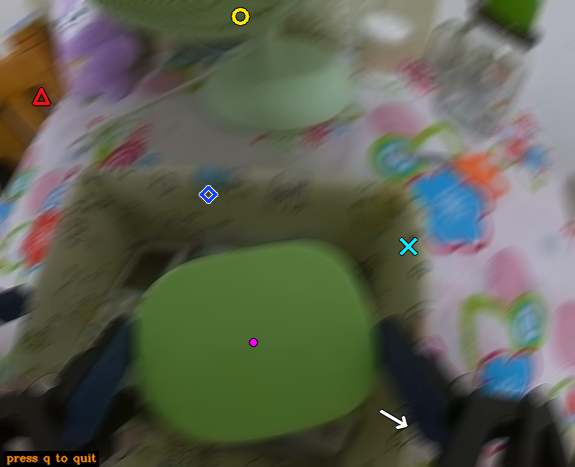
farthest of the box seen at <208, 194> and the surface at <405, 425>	the box seen at <208, 194>
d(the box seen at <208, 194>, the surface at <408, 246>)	0.100 m
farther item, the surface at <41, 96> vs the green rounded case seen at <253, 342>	the surface at <41, 96>
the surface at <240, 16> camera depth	0.162 m
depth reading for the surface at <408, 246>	0.131 m
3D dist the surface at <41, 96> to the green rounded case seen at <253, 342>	0.666 m
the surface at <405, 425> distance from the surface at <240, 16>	0.238 m
